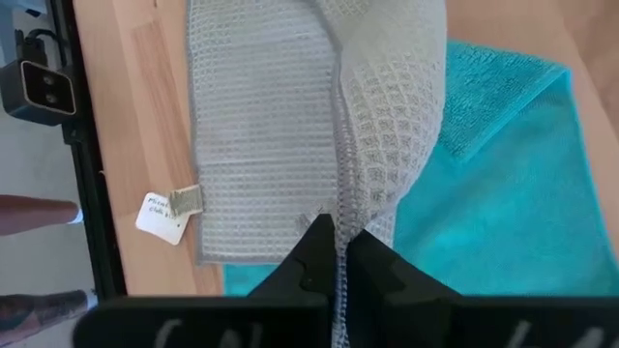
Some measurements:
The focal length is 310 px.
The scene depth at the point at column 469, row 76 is 24.9 cm.
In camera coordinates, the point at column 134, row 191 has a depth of 29.9 cm.
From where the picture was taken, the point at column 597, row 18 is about 23.9 cm away.
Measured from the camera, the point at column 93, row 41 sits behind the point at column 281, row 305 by 29.2 cm.
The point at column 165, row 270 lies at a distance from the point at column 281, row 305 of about 29.1 cm.
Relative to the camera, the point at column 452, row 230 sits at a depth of 24.2 cm.
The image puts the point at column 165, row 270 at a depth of 28.5 cm.
